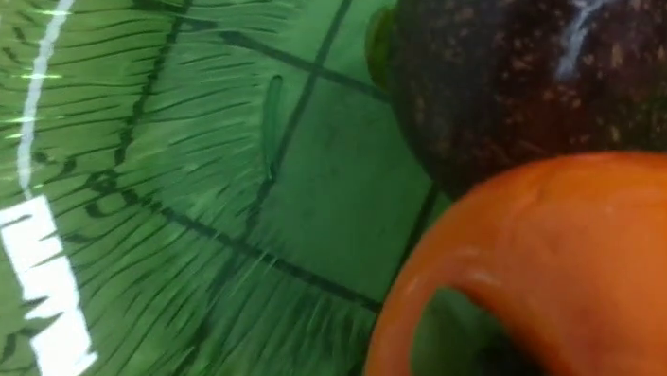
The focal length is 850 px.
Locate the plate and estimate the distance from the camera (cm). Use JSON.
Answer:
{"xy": [69, 224], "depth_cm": 21.4}

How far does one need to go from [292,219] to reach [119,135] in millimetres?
50

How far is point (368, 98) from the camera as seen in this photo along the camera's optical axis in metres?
0.213

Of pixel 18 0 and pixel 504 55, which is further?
pixel 18 0

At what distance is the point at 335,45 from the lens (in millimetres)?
217

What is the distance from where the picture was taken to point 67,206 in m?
0.215

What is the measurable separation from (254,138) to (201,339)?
0.051 m

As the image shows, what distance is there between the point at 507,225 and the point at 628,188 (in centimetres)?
1.5

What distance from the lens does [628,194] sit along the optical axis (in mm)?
97

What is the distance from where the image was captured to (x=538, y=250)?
0.327 feet

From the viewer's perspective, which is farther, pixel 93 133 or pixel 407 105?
pixel 93 133

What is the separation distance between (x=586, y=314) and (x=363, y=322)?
112mm

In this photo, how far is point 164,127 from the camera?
224 mm

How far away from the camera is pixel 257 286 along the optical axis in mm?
211

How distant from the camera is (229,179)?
8.58 inches

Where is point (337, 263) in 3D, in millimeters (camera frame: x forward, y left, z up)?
(205, -1, -18)

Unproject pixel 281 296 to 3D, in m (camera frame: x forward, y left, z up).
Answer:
(0.208, 0.013, -0.026)
